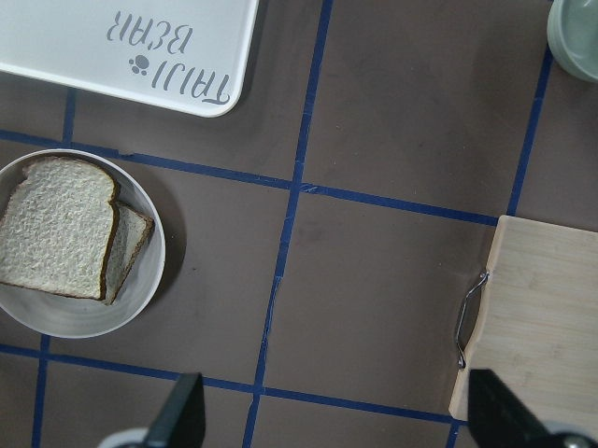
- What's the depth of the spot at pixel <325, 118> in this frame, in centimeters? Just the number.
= 46.0
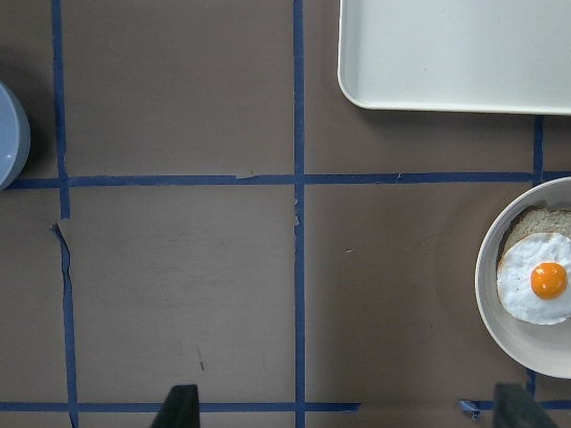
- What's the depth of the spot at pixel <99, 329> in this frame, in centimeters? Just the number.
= 51.6
